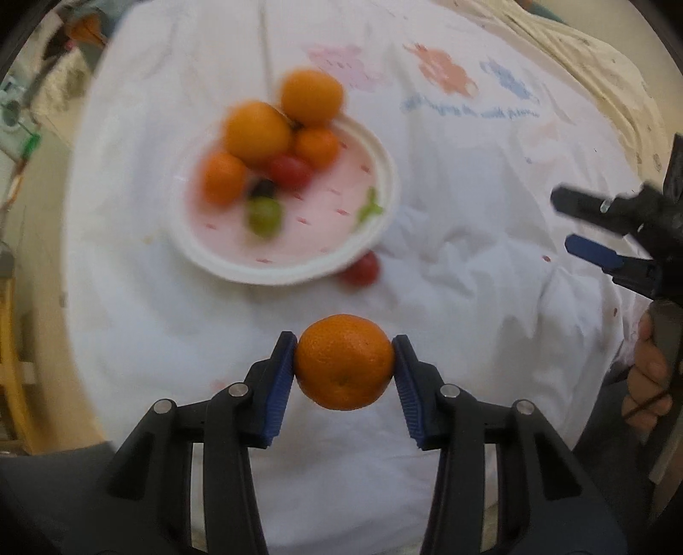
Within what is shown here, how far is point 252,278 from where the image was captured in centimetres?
16.7

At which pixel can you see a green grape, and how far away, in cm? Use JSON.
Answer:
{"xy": [263, 214], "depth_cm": 18.2}

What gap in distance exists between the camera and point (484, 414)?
0.066 meters

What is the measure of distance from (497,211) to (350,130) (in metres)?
0.171

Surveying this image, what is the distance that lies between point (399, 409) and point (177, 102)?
1.281 feet

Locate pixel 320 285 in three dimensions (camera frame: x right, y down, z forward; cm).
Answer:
(-1.7, 0.9, 19.7)

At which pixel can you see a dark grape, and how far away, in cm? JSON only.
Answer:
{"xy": [261, 187], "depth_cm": 19.9}

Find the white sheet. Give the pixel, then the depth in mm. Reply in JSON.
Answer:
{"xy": [470, 299], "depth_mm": 203}

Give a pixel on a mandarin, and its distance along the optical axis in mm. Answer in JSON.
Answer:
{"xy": [344, 360], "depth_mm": 97}

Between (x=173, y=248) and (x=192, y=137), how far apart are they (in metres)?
0.129

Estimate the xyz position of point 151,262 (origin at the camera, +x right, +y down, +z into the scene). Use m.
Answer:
(-0.150, -0.009, 0.166)

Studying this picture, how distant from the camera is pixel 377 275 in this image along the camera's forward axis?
19.5cm

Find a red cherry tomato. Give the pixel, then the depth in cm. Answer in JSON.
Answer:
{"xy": [291, 171], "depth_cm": 20.0}

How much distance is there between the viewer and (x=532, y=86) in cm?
32.0

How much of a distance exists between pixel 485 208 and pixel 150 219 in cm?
31.1

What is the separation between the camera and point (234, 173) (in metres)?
0.185

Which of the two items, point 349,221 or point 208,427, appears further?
point 349,221

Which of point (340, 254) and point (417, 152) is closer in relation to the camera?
point (340, 254)

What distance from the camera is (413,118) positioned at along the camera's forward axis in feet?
0.827

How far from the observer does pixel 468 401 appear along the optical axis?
0.069 metres

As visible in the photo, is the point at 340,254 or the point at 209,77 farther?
the point at 209,77

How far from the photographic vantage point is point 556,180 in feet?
0.839
